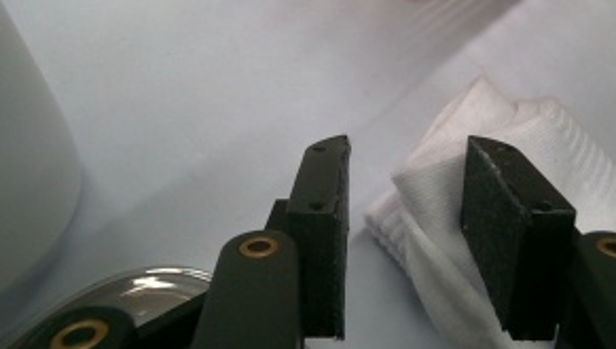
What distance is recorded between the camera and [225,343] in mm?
55

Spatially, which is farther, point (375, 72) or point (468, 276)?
point (375, 72)

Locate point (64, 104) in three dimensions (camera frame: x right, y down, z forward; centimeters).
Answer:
(-7.0, -2.0, 14.0)

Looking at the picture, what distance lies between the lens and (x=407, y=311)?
127 millimetres

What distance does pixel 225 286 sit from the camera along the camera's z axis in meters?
0.07

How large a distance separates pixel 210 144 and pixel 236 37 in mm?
42

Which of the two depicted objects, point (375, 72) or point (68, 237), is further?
point (375, 72)

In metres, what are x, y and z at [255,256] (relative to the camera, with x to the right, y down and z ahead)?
(-0.008, 0.012, 0.070)

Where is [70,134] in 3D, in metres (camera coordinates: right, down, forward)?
(-0.061, -0.011, 0.126)

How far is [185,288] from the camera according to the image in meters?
0.12

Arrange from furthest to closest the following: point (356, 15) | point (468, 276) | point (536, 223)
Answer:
point (356, 15) → point (468, 276) → point (536, 223)

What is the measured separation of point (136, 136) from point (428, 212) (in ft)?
0.29

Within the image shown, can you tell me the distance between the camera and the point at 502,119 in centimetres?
10.8

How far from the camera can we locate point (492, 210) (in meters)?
0.08

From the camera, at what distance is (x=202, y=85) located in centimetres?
14.9

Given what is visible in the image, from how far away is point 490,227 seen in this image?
0.08 m

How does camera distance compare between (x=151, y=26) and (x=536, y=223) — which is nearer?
(x=536, y=223)

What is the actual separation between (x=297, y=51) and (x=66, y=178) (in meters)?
0.08

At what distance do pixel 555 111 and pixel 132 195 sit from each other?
0.11m

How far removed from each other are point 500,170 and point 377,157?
0.221ft

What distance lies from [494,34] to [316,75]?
0.08 m

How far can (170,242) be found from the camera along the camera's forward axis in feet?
0.42

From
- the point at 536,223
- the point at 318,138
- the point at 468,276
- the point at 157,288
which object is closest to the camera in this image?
the point at 536,223
